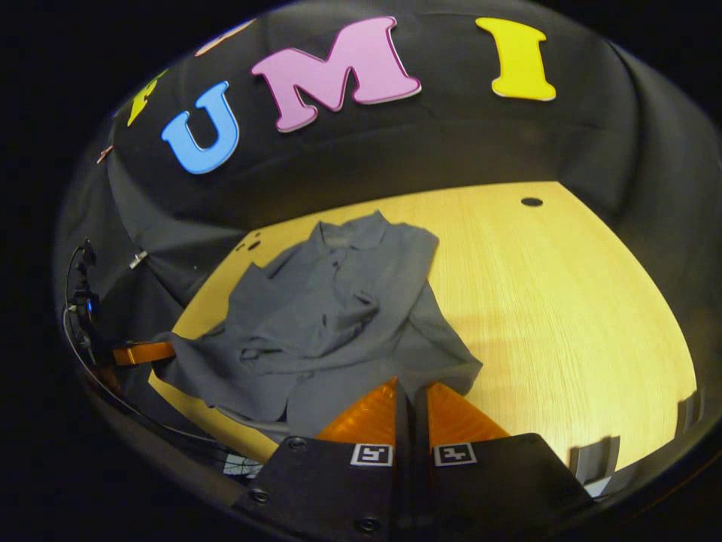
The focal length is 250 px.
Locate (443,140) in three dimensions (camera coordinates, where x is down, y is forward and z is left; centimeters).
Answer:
(-35.5, 47.2, -17.8)

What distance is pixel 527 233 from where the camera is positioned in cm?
36.7

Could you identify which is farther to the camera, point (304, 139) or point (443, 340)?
point (304, 139)

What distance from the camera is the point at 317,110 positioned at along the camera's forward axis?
44.1 centimetres

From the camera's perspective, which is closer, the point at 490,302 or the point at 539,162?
the point at 490,302

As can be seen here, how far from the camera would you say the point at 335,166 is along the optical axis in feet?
1.95

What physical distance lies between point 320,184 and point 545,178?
0.65 metres

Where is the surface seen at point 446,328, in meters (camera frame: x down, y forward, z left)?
(0.080, 0.271, -0.102)

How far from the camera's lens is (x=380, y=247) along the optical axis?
48.5cm

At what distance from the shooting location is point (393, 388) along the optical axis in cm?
12.6

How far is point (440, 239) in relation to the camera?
44.5 cm

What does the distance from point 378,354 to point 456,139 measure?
0.54 metres

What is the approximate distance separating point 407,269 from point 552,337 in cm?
23.3

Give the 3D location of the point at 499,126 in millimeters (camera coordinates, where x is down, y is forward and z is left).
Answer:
(-389, 394, -294)

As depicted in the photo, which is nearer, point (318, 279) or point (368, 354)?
point (368, 354)

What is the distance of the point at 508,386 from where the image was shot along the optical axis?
19.1 centimetres

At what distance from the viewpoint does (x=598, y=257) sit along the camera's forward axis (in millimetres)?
252

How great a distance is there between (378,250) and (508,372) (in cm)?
34.7

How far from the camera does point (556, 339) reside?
20.2 cm

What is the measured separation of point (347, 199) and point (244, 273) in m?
0.39

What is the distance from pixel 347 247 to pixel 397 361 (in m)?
0.33

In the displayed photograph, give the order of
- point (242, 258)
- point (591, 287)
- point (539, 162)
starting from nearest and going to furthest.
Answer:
point (591, 287), point (539, 162), point (242, 258)

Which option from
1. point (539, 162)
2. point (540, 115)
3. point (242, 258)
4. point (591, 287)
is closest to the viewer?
point (591, 287)
